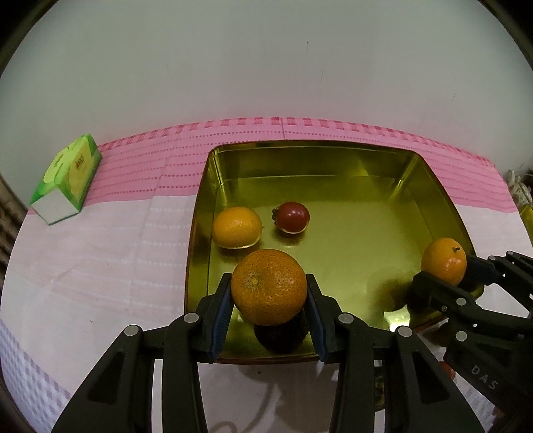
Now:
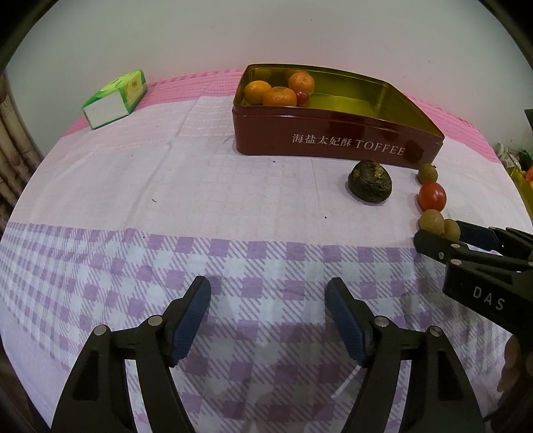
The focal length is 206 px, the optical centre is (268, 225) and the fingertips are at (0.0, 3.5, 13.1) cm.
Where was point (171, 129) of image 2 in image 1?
[124, 278]
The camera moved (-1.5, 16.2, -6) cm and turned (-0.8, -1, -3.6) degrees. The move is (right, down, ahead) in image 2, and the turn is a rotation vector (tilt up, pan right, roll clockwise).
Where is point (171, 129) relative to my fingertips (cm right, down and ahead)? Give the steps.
Match in image 1: (124, 278)
Lens distortion: too large to triangulate
Depth by eye: about 22.2 cm
Right of the camera: about -12.5 cm
Down from the camera: about -12.4 cm
From the fingertips = (right, down, depth) - fingertips = (-12.5, -12.4, 22.2) - (0.0, 3.5, 13.1) = (-12.5, -15.9, 9.1) cm
Would the fingertips close on that exact spot? no
